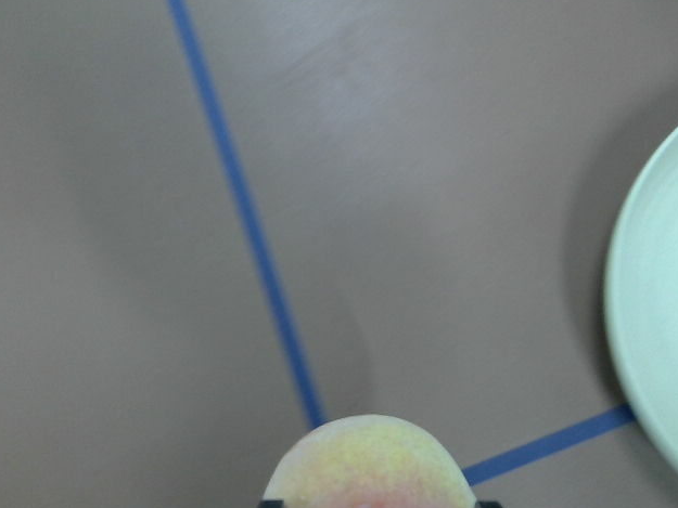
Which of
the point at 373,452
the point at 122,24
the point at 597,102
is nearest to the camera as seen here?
the point at 373,452

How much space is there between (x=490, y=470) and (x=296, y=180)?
0.645ft

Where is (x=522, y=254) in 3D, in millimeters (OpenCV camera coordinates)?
(104, 0, 284)

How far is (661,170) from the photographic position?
0.259m

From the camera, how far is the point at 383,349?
285 mm

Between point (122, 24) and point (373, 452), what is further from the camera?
point (122, 24)

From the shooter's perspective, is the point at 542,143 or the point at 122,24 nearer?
the point at 542,143

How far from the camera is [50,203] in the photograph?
0.307 m

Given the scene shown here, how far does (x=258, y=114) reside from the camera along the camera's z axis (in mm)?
302

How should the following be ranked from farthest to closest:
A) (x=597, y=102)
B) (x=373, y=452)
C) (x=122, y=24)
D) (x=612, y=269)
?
(x=122, y=24), (x=597, y=102), (x=612, y=269), (x=373, y=452)

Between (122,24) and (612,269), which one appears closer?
(612,269)

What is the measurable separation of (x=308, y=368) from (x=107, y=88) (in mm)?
213

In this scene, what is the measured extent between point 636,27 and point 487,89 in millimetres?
93

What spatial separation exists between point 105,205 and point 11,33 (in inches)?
5.28

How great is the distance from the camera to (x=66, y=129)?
0.311m

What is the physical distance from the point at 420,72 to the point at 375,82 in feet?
0.089

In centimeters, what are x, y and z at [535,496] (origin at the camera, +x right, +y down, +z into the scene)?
(10.6, 13.2, 27.1)

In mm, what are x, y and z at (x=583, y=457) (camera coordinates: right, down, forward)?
(132, 110, 271)

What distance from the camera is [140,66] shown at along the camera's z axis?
0.311 metres

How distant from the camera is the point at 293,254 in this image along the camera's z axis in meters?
0.293

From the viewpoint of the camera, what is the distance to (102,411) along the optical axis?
0.961 ft

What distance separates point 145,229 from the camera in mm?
301

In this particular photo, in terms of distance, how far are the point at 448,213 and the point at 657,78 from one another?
143 mm
